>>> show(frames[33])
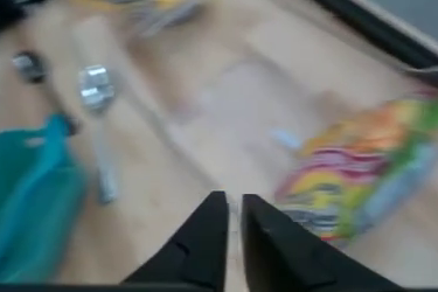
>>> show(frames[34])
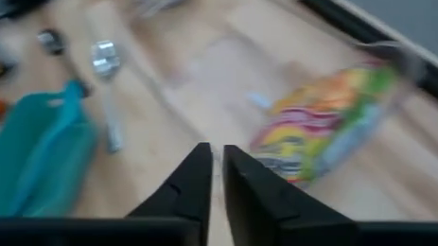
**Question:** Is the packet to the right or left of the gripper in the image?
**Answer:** Right

